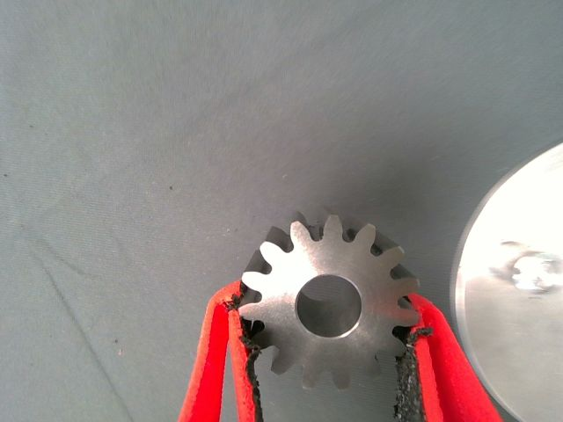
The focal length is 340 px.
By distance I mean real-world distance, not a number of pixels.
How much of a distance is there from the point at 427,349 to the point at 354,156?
90 mm

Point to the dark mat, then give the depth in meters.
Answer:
[177, 132], 0.153 meters

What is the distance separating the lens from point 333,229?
0.075 meters

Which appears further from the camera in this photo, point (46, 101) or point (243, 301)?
point (46, 101)

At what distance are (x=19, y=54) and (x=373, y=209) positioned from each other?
0.584 feet

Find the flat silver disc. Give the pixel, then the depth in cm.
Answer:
(519, 334), 13.9 cm

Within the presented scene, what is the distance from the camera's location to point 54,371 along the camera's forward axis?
171 millimetres

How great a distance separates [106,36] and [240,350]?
0.154 m

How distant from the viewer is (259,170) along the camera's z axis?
15.0 cm

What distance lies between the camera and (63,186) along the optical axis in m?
0.162

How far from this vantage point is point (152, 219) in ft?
0.519

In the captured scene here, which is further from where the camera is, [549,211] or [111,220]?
[111,220]

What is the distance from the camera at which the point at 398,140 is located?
5.58 inches

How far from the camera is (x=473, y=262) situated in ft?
0.456

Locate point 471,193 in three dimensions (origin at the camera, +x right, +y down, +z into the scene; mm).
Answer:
(76, -9, 140)

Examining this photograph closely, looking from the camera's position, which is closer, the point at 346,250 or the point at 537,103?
the point at 346,250

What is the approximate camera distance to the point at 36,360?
6.78 inches

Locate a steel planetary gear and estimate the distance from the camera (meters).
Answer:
[327,303], 0.086 meters

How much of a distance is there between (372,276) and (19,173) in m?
0.177

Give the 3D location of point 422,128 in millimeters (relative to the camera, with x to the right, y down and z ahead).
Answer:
(56, -35, 140)
